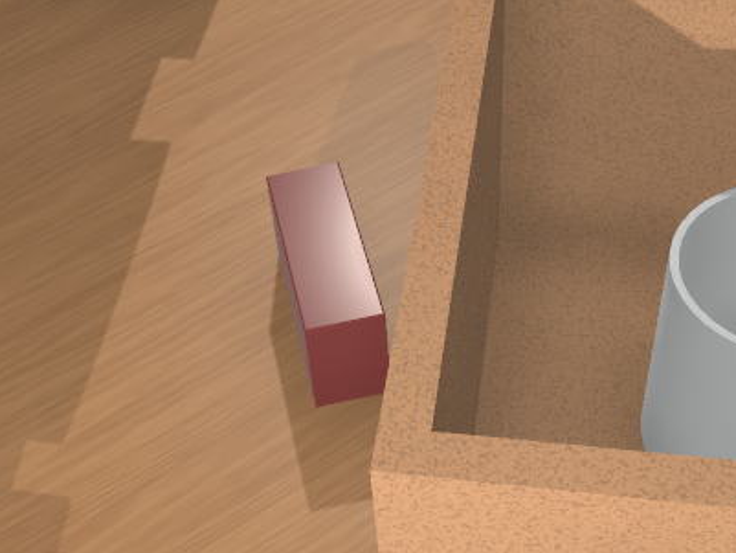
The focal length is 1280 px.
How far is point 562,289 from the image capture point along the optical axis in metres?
0.577

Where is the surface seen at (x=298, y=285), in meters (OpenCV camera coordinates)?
(-0.029, 0.004, 0.522)

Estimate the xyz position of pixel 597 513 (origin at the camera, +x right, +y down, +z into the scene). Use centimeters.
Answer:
(5.7, 5.9, 31.8)

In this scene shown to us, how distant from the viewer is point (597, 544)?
32.9cm

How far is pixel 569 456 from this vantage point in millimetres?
319

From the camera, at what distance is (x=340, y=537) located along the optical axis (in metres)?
0.501

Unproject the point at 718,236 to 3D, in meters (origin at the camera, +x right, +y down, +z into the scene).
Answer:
(0.130, -0.015, 0.486)

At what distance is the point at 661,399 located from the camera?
1.588 ft

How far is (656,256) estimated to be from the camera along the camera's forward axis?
587mm

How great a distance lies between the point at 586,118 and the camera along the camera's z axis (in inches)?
21.44

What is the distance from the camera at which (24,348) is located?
577mm

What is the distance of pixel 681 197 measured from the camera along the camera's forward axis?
1.870 ft
